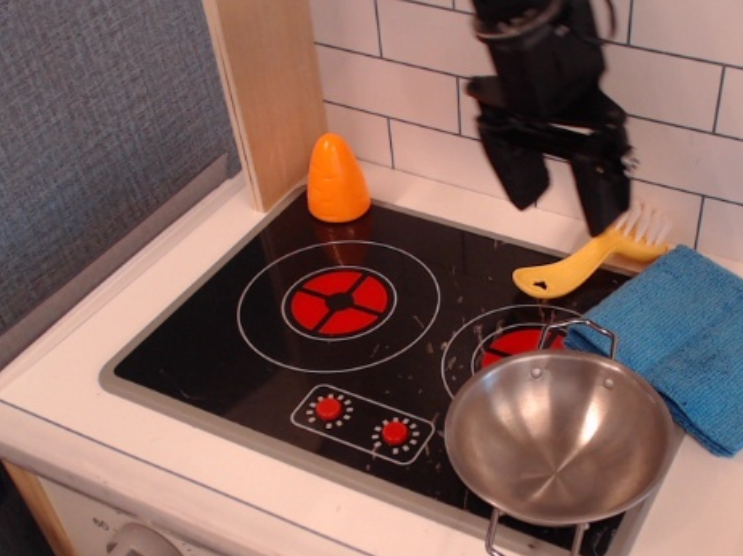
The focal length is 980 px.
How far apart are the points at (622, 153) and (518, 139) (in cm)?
6.8
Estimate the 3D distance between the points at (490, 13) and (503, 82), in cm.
3.8
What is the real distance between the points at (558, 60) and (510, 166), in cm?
7.3
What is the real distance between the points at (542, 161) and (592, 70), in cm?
6.9
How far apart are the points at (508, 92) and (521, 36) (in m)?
0.040
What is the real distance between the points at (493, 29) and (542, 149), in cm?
7.1
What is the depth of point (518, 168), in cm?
51.3
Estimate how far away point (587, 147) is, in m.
0.455
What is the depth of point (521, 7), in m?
0.424
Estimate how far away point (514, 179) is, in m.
0.515
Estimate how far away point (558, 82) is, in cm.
45.3
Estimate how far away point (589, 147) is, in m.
0.454
